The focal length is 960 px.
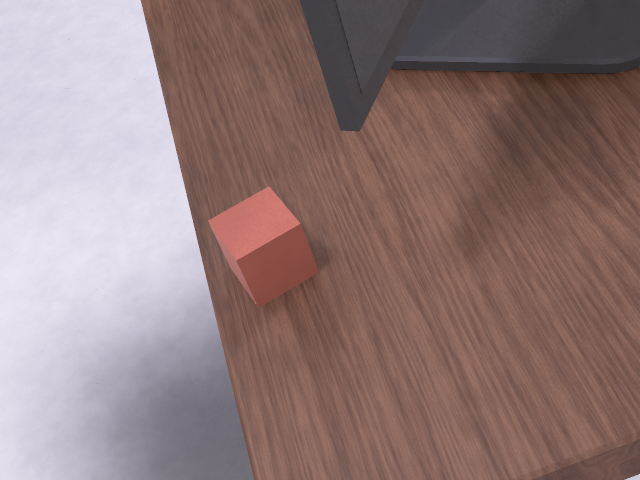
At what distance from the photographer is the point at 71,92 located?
7.599 feet

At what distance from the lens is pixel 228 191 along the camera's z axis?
1.745 feet

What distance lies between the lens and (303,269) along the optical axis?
0.466 m

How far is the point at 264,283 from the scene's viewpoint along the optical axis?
45.9cm

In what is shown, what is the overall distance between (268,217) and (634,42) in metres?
0.222

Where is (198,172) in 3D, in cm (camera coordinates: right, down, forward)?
(-6.9, -3.8, 55.0)

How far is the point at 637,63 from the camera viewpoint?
0.511m

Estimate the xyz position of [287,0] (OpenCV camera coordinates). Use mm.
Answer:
(-22, -162, 654)

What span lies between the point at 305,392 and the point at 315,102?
0.206 meters

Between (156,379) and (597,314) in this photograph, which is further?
(156,379)

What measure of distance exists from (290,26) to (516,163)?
21.1 centimetres

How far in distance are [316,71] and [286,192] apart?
0.346 ft

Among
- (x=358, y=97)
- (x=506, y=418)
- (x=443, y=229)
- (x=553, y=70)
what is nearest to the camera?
(x=358, y=97)

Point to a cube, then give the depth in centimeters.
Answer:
(264,246), 44.5 centimeters

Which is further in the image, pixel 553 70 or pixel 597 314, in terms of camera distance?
pixel 553 70

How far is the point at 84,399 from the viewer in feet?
5.357

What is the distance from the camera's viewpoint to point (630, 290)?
417 millimetres

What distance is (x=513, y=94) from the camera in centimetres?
52.7
